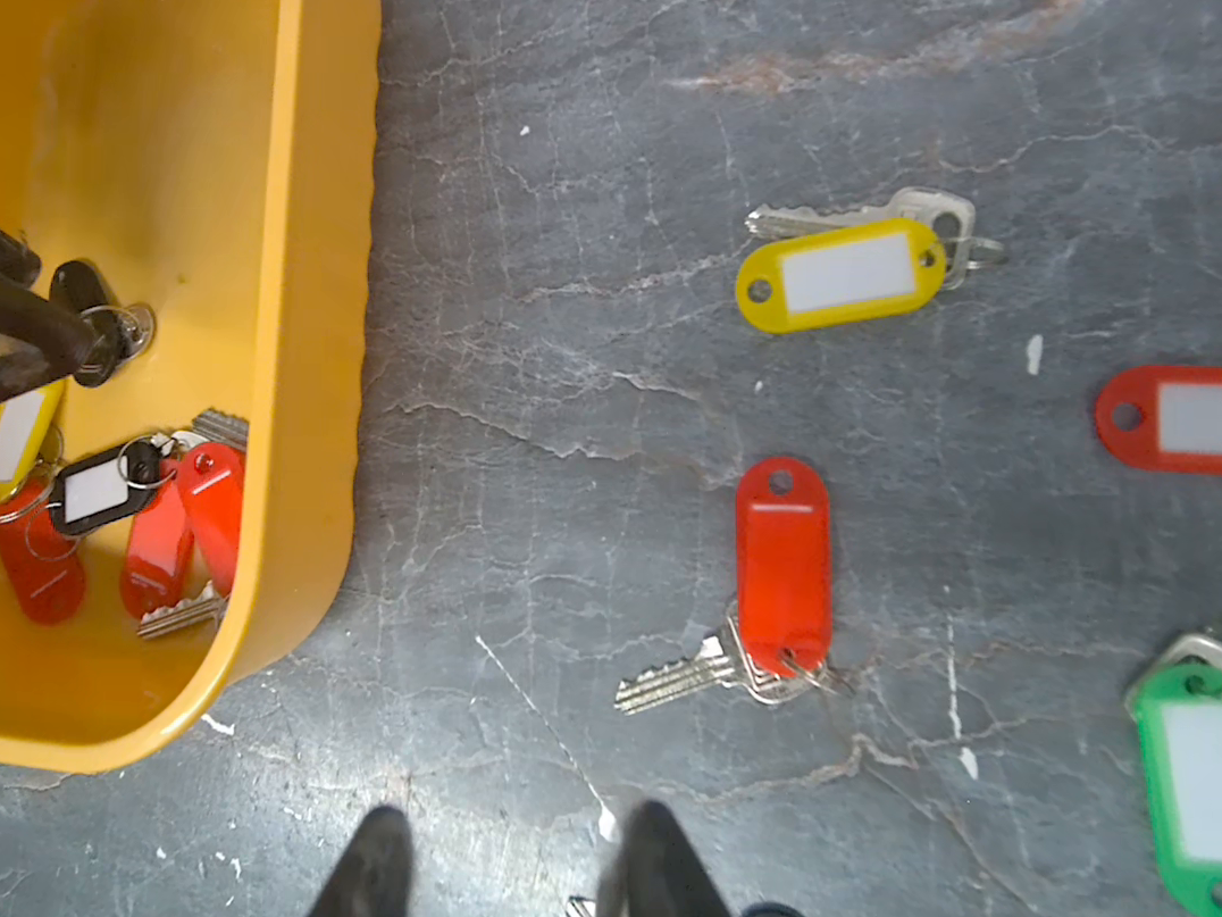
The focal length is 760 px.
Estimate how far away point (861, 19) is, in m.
0.202
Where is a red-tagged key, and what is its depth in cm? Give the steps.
Pixel: (785, 586)
Opposite edges: (737, 568), (829, 566)
Apparent size = √((829 - 737)² + (568 - 566)²) = 92 px
Physical size ≈ 2.2 cm
Depth = focal length · physical size / apparent size = 760 · 2.2 / 92 = 18.2 cm
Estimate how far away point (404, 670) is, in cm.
21.8
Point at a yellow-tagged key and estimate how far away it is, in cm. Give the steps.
Pixel: (869, 269)
Opposite edges: (834, 232), (849, 322)
Apparent size = √((849 - 834)² + (322 - 232)²) = 91 px
Physical size ≈ 2.2 cm
Depth = focal length · physical size / apparent size = 760 · 2.2 / 91 = 18.4 cm
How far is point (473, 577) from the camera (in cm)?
21.5
